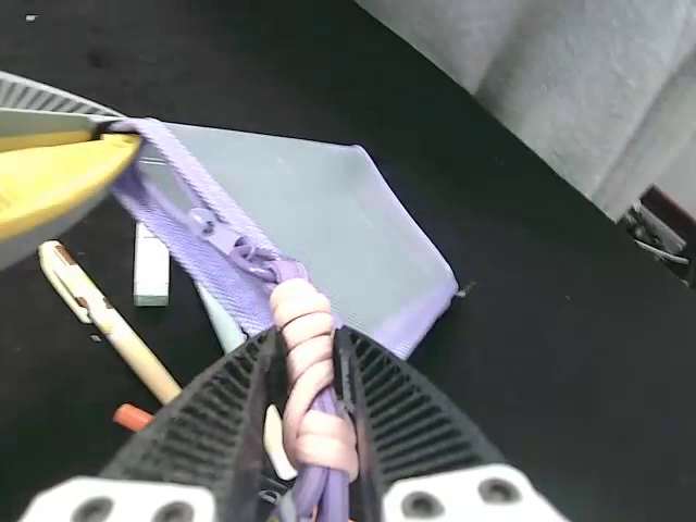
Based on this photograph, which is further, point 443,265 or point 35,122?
point 443,265

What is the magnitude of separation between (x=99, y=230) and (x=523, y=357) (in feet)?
0.919

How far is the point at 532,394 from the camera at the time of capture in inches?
12.78

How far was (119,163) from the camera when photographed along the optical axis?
16.3cm

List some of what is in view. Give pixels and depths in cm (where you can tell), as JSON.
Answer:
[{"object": "pink-and-purple pull cord", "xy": [307, 309]}, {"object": "small pale stick", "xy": [150, 268], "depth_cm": 27.7}]

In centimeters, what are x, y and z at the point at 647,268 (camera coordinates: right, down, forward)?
(25.2, 0.9, 40.9)

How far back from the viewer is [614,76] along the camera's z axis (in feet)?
1.522

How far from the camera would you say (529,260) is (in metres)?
0.375

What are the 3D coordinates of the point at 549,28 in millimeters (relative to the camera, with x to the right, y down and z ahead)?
(198, -219, 475)

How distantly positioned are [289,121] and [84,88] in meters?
0.136

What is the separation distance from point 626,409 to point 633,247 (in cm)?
14.4

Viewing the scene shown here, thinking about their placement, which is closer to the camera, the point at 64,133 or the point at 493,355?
the point at 64,133

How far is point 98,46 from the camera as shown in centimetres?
34.0

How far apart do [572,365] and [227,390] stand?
30.7cm

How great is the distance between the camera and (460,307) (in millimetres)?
338

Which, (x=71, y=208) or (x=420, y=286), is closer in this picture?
(x=71, y=208)

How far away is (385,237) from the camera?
0.327 meters

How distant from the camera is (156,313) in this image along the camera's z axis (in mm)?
274
